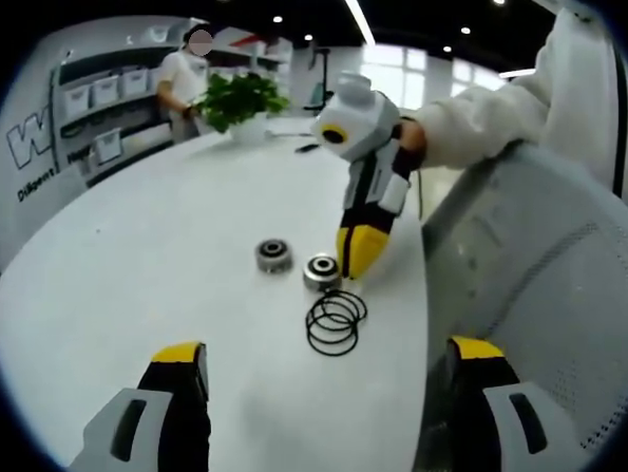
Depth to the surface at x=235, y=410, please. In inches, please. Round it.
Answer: 5 inches
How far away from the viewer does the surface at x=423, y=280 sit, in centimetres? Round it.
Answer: 23 centimetres
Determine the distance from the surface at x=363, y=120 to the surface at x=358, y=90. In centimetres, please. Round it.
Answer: 3 centimetres
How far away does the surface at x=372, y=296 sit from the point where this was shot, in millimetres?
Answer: 215 millimetres
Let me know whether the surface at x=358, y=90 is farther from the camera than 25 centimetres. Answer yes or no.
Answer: no
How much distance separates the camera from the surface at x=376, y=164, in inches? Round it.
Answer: 9 inches
